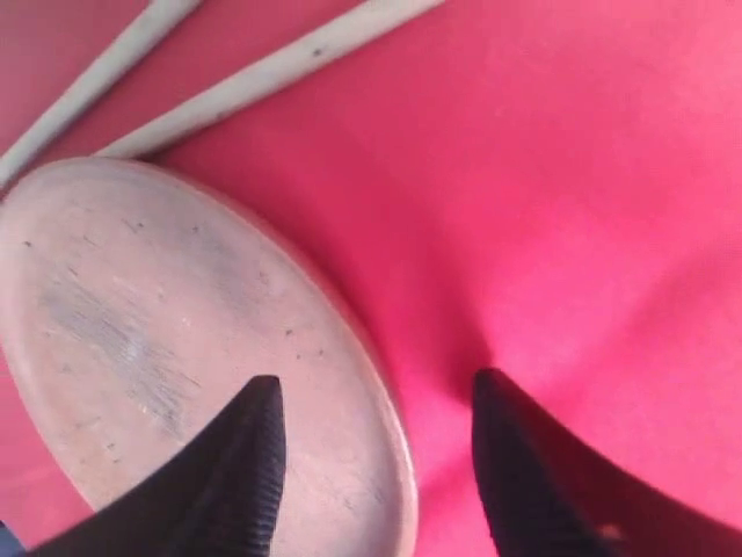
Move the jaws to point at the cloth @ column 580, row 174: how far each way (metres)? Reply in plain English. Jog 0.036 m right and 0.052 m up.
The plate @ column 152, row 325 within 0.04 m of the fingers' ends? Write 1 for yes and 0 for no. 0
State the distance between the gripper fingertips and the chopsticks. Measure in metres. Reply in plain English. Looks like 0.075 m.
